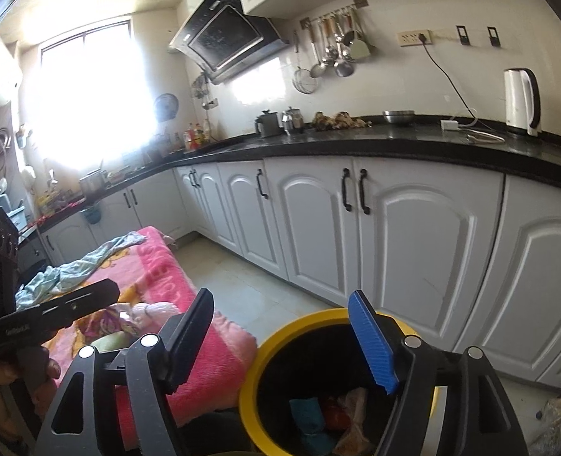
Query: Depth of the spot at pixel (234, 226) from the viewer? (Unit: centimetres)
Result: 133.4 cm
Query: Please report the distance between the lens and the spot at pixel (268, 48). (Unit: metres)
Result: 1.143 m
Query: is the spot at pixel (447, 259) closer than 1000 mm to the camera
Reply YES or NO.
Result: YES
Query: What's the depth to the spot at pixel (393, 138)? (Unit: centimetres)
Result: 46.2 cm
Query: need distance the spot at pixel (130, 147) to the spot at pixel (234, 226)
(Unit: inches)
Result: 61.1 in
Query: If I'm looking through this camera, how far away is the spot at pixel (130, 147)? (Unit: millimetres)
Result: 1888 mm
